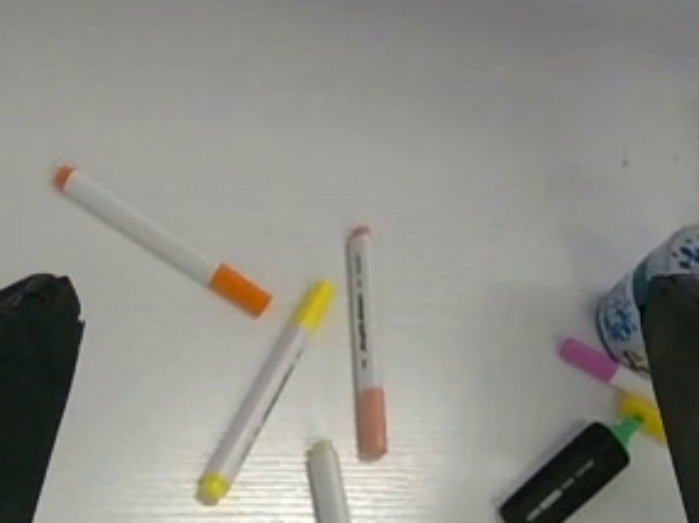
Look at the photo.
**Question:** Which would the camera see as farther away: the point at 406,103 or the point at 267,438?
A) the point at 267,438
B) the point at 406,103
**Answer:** B) the point at 406,103

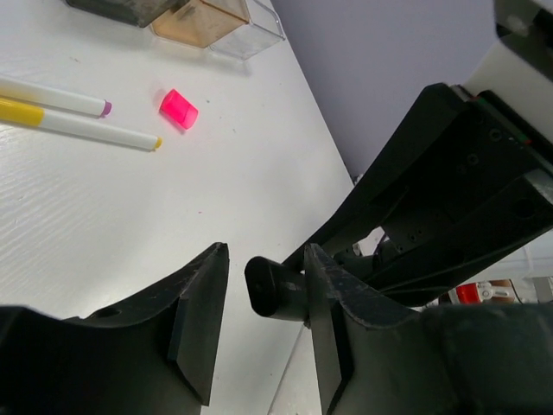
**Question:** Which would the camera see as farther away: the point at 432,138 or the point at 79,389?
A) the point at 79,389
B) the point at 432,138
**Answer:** B) the point at 432,138

